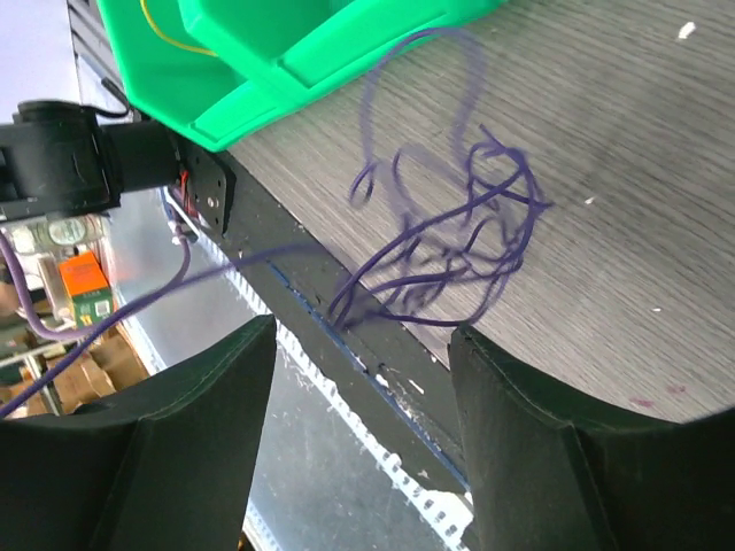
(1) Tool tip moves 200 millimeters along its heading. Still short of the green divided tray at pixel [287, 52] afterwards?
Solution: No.
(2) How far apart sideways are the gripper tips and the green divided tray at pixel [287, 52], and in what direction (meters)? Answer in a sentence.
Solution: The side offset from the fingertips to the green divided tray at pixel [287, 52] works out to 0.036 meters to the left.
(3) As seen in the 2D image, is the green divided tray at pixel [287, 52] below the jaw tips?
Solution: No.
